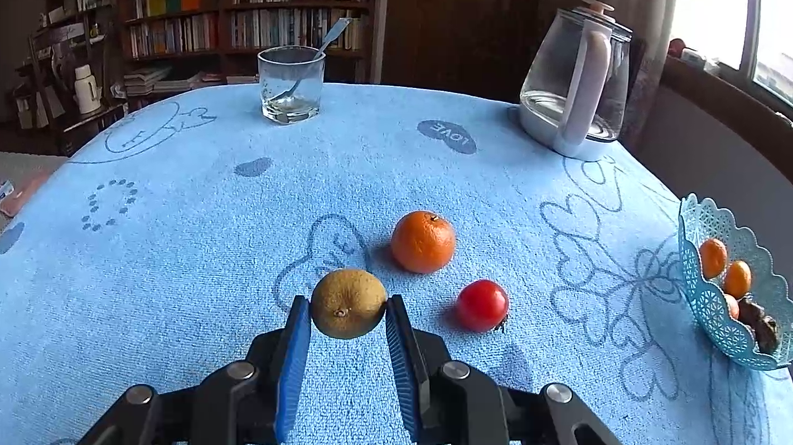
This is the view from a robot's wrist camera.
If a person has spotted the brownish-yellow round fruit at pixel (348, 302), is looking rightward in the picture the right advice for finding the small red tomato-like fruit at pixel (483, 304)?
Yes
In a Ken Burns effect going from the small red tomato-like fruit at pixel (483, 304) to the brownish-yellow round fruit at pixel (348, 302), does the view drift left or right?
Left
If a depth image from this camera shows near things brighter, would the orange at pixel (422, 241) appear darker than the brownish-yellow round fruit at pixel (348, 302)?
Yes
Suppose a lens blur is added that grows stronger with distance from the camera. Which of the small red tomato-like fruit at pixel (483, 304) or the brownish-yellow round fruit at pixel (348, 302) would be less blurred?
The brownish-yellow round fruit
